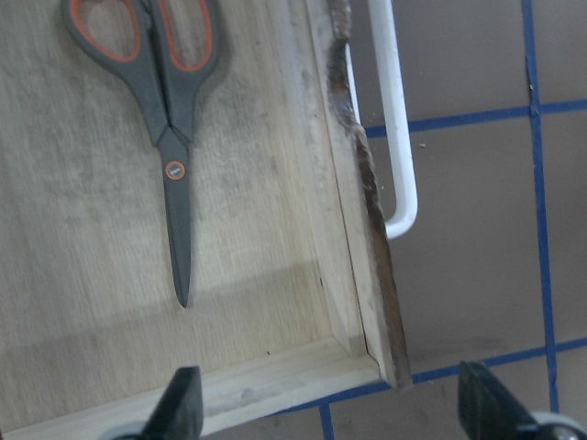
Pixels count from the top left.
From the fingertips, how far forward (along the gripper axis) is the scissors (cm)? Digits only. 8.4
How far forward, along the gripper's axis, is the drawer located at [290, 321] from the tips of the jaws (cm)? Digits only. 10.6
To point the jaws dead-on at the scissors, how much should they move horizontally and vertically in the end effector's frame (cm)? left: 8.4, up: 12.4
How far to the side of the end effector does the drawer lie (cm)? left: 1.6
